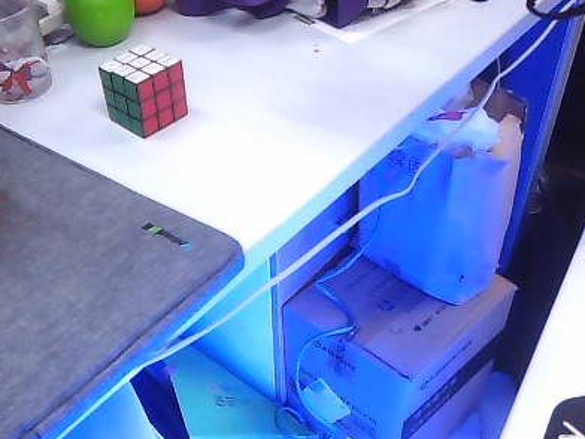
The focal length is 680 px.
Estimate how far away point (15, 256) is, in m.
0.509
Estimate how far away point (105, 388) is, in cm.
41.7
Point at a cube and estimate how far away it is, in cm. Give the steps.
Location: (142, 84)
Endpoints: (135, 46), (154, 132)
Apparent span = √((154 - 135)² + (132 - 46)²) = 88 px
Physical span ≈ 8.7 cm
Depth = focal length · physical span / apparent span = 680 · 8.7 / 88 = 67.2 cm
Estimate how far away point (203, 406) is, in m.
1.128
